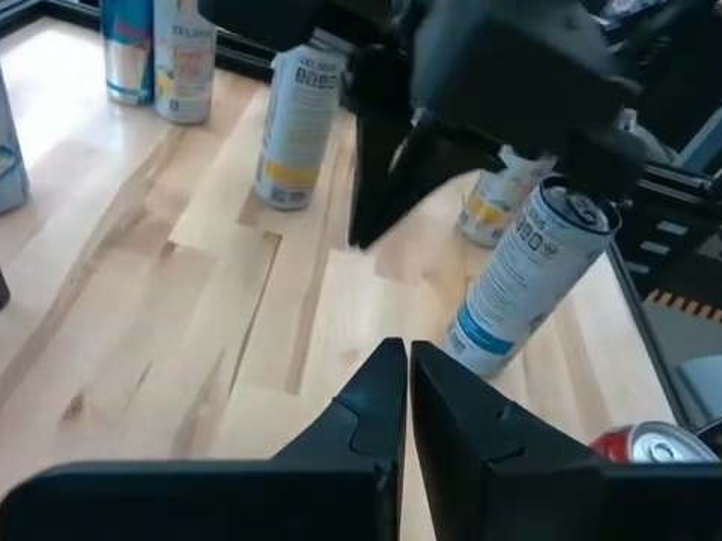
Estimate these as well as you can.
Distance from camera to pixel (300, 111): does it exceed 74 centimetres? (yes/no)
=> No
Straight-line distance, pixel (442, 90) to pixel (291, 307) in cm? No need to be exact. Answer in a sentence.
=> The distance is about 27 centimetres.
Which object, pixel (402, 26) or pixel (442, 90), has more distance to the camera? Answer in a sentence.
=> I think pixel (402, 26).
